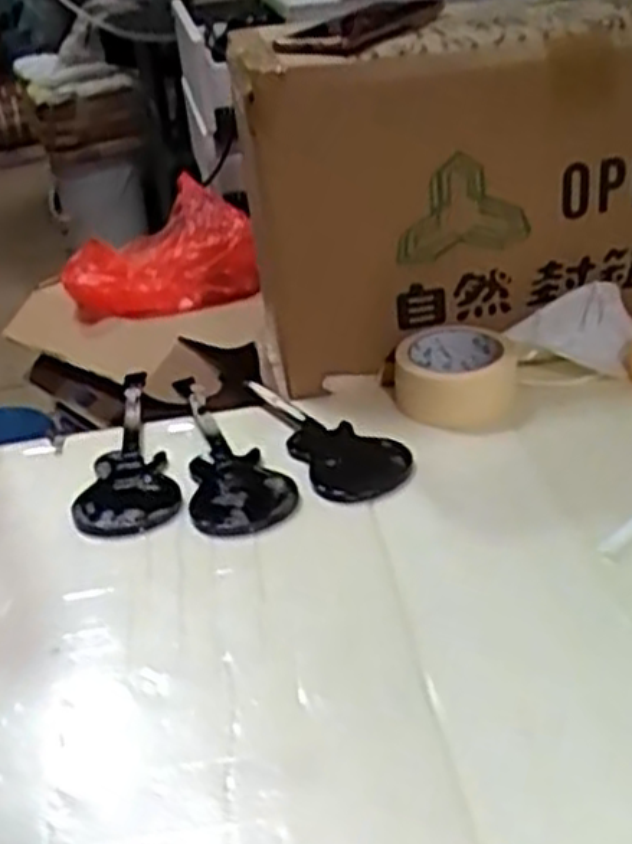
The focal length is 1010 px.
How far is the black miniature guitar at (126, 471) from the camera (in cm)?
83.1
